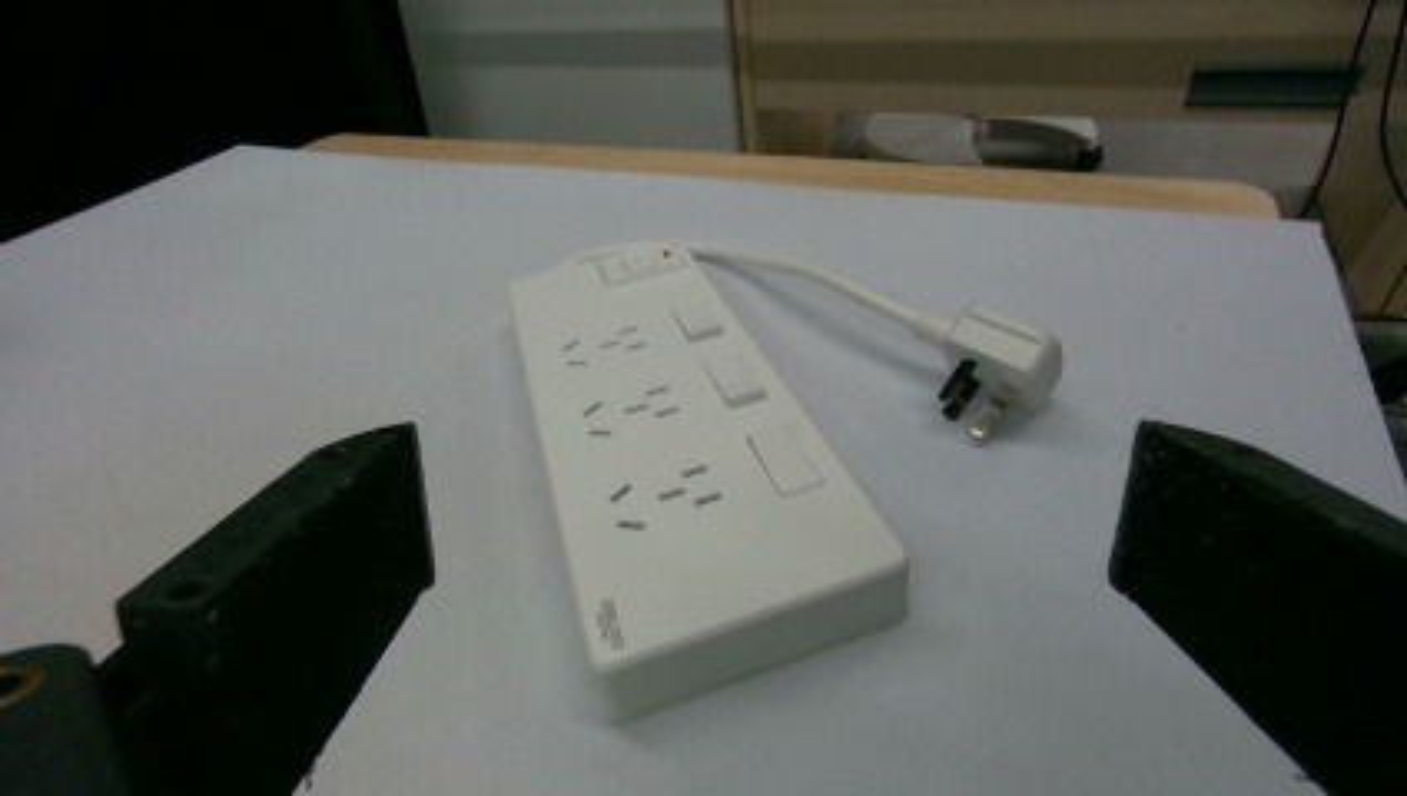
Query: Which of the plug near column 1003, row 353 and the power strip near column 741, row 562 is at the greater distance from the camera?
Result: plug
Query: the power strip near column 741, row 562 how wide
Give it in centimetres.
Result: 8.3
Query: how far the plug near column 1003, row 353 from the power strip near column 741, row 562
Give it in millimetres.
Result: 116
